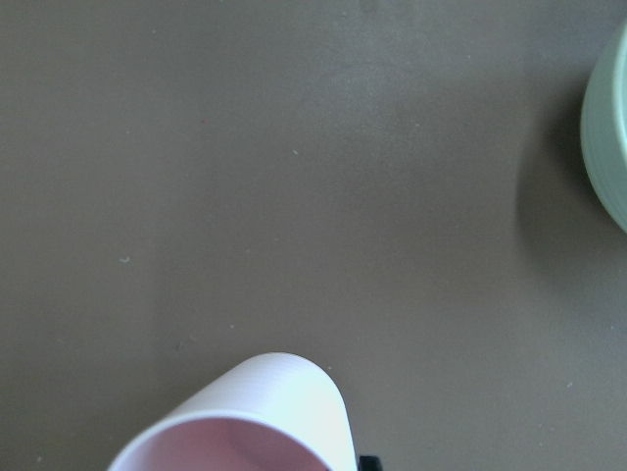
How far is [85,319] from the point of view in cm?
20.3

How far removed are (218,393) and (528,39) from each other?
213mm

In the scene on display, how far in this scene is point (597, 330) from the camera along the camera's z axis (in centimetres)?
21.1

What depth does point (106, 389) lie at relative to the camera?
7.89 inches

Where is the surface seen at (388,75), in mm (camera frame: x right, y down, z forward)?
(35, -76, 217)

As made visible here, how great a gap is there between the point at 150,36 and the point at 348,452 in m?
0.20

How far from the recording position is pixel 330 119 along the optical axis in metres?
0.21

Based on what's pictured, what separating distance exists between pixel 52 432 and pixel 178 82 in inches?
6.56

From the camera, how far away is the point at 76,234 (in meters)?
0.20

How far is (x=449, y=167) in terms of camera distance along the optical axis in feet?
0.70

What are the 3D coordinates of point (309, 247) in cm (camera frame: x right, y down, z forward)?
(-0.3, 0.6, 20.9)

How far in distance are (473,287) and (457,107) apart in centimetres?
8.5

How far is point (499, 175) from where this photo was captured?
21.5 cm

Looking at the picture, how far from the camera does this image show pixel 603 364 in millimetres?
209

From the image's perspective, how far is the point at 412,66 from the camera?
21.8 cm

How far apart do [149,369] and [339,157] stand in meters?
0.13

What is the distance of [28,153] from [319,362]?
0.538ft

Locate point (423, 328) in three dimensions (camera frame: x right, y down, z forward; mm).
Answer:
(50, 43, 208)
